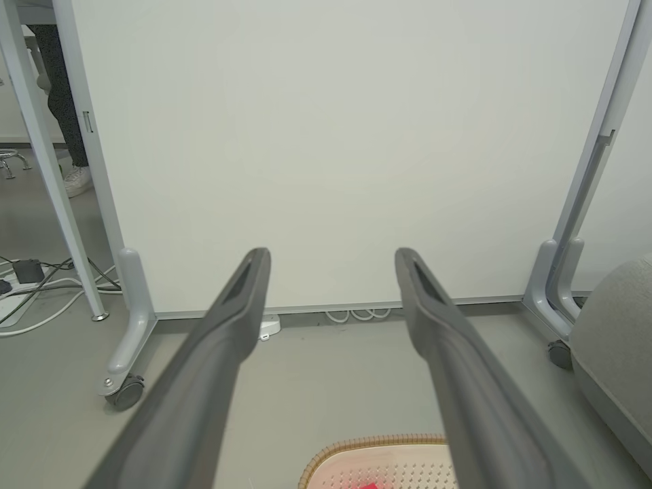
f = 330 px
**Question:** How far is the spot at 17,424 from where the picture was taken?
**Answer:** 61.0 centimetres

**Question:** How far is the spot at 390,176 from where the picture was taken?
**Answer:** 66.7 centimetres

**Question:** How far is the spot at 43,358 from where the picture was taken?
**Answer:** 75.1 centimetres

**Question:** How far is the spot at 174,299 from where the picture was taken?
**Answer:** 76.0 centimetres

**Question:** How far is the spot at 632,371 from where the picture was taken?
**Answer:** 48.8 centimetres

**Question:** How far is the spot at 390,134 from where the picture was taken?
**Answer:** 62.7 centimetres

**Question:** What is the true 3D distance from the spot at 17,424 to the spot at 174,299?
**Answer:** 33.8 centimetres

**Question:** What's the spatial distance between the spot at 390,176 and the spot at 323,28?
**Answer:** 28.7 centimetres

